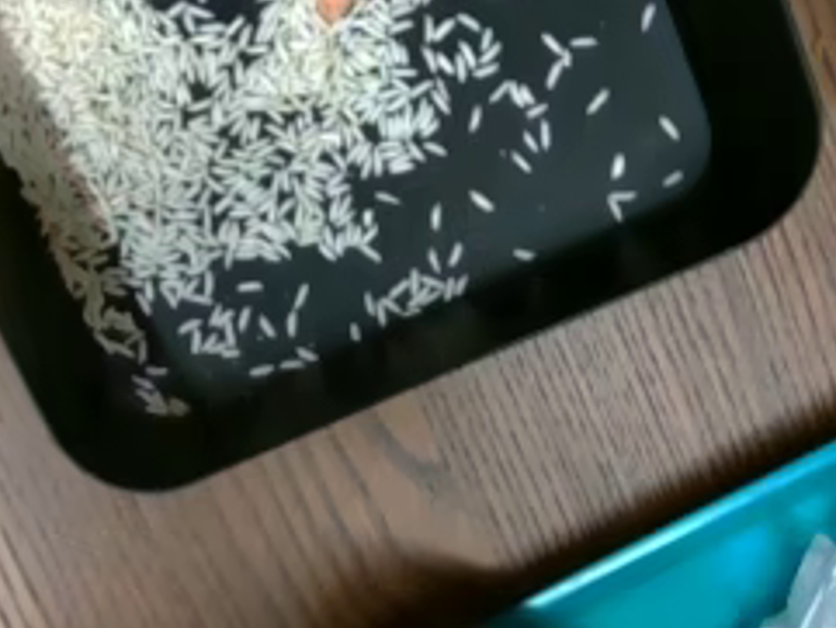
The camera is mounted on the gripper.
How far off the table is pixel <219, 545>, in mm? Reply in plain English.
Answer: Measured up from the table, pixel <219, 545> is at 0 millimeters.
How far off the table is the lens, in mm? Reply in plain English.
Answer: The camera is 299 millimeters above the table.
